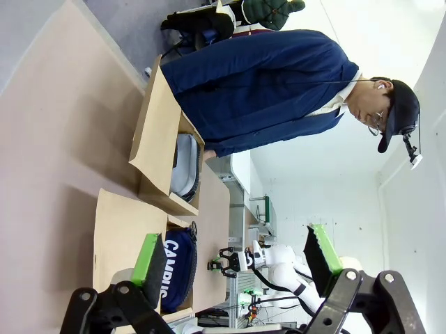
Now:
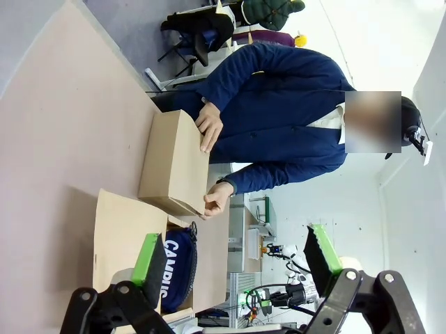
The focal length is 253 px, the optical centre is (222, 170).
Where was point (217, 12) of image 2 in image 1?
[217, 11]
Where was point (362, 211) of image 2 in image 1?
[362, 211]
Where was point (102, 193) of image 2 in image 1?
[101, 192]
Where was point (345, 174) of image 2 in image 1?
[344, 173]
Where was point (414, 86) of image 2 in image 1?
[415, 86]
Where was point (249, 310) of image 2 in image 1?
[249, 310]
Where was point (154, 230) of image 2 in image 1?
[154, 230]
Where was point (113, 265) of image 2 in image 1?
[113, 265]
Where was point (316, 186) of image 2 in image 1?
[316, 185]
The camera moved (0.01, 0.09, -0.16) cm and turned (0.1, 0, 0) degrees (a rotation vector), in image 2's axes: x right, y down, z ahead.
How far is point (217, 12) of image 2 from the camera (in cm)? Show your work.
In image 1: (217, 11)
Lens distortion: too large to triangulate
Depth by eye: about 182.7 cm
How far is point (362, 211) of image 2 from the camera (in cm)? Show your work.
In image 1: (362, 211)
Lens distortion: too large to triangulate
Depth by eye: about 313.9 cm
